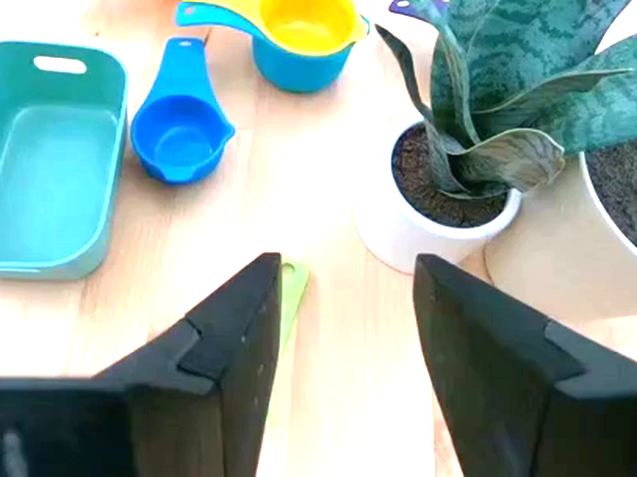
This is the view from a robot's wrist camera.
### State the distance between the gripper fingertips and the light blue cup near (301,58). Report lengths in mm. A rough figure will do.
301 mm

